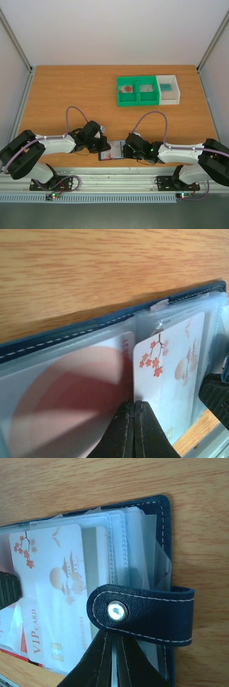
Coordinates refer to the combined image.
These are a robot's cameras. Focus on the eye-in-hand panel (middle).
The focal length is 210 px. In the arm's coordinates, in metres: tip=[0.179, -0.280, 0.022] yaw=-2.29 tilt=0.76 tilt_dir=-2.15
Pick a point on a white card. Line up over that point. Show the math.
White card: pixel (170, 367)
Going straight down, the gripper lands at: (122, 404)
Offset right in the image ≈ 0.028 m
Offset up in the image ≈ 0.012 m
Image right, in the arm's axes = (cos(yaw), sin(yaw)) = (cos(-2.29), sin(-2.29)) = (-0.659, -0.752)
Image up, in the arm's axes = (-sin(yaw), cos(yaw)) = (0.752, -0.659)
Move = offset right × image right + offset up × image up = 0.028 × (-0.659, -0.752) + 0.012 × (0.752, -0.659) = (-0.009, -0.029) m
New position = tip + move = (0.179, -0.280) + (-0.009, -0.029) = (0.170, -0.309) m
Distance to move = √((-0.009)² + (-0.029)²) = 0.030 m
Lined up already (within 0.02 m)? 0.030 ≥ 0.02, so no
